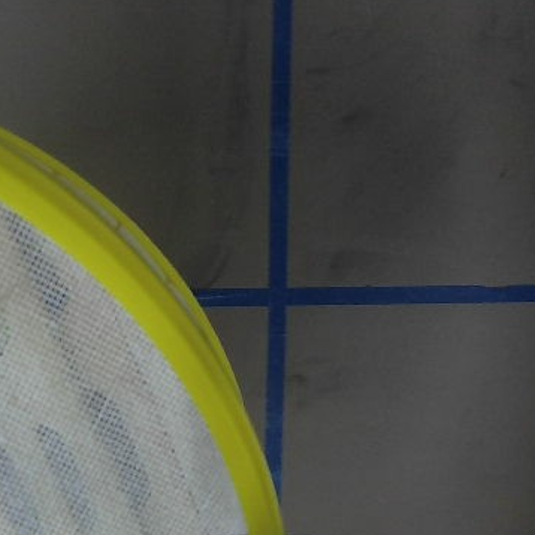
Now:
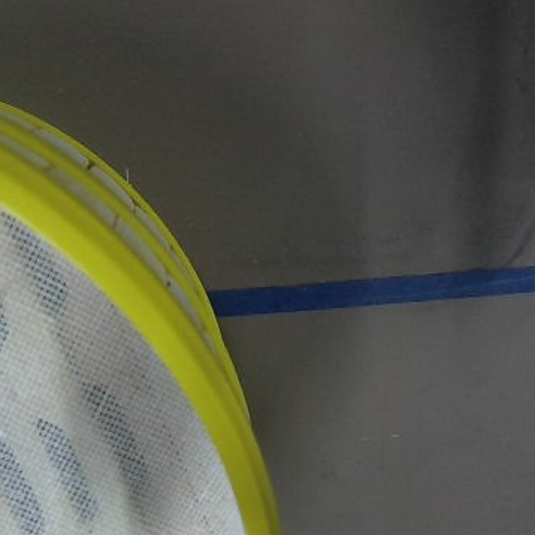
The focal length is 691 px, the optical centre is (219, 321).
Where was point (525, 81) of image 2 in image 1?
[212, 166]
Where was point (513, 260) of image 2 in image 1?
[212, 284]
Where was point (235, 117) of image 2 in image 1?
hidden
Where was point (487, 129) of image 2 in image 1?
[188, 195]
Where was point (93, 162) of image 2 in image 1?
out of view
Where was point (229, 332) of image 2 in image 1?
hidden
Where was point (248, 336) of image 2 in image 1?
hidden
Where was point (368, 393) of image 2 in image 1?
hidden
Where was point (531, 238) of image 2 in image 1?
[223, 269]
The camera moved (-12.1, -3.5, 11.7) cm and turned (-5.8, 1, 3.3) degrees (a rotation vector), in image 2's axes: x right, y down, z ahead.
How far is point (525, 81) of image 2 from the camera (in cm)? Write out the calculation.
Match in image 1: (212, 166)
Lens distortion: small
Without the rotation = (212, 166) rotated by (5.8, -1, -3.3) degrees = (188, 92)
Parallax in x = 188 - 525 = -337 px
Pixels from centre = 188 - 219 = -31 px
Depth = (focal length · move right - pixels from centre · move ahead) / parallax = (691 · (-12.1) - (-31) · 11.7) / (-337) = (-8361.1 - (-362.7)) / (-337) = -7998.4 / (-337) = 23.7 cm
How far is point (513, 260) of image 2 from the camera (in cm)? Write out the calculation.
Match in image 1: (212, 284)
Lens distortion: small
Without the rotation = (212, 284) rotated by (5.8, -1, -3.3) degrees = (196, 214)
Parallax in x = 196 - 513 = -317 px
Pixels from centre = 196 - 219 = -23 px
Depth = (focal length · move right - pixels from centre · move ahead) / parallax = (691 · (-12.1) - (-23) · 11.7) / (-317) = (-8361.1 - (-269.1)) / (-317) = -8092 / (-317) = 25.5 cm
